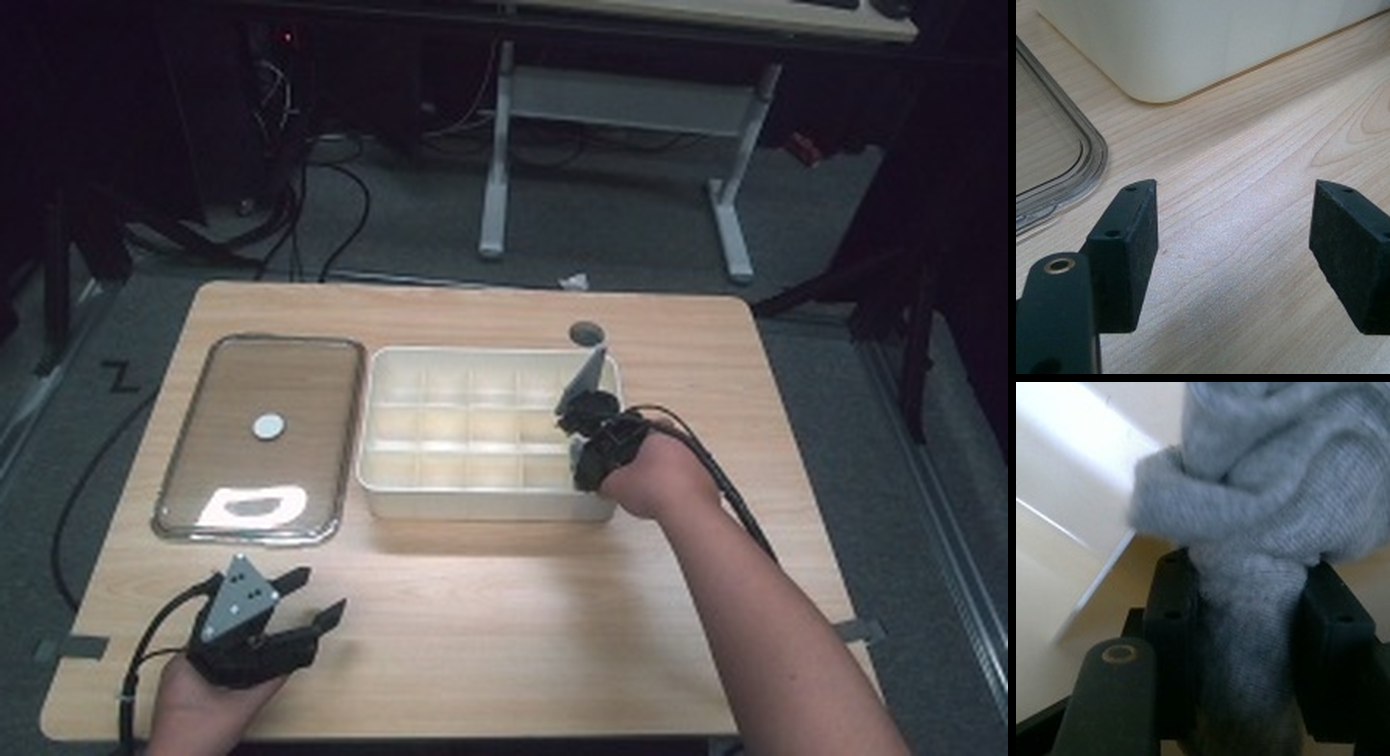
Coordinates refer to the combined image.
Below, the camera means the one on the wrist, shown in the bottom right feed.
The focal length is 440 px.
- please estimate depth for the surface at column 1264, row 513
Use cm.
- 8.1 centimetres
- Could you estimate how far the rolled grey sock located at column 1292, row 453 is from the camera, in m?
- 0.078 metres
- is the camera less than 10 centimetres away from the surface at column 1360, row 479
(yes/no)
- Yes
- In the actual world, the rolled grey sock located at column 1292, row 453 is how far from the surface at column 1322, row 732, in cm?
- 5.1 centimetres
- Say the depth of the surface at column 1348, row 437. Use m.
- 0.076 metres
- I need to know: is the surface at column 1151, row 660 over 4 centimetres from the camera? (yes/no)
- Yes
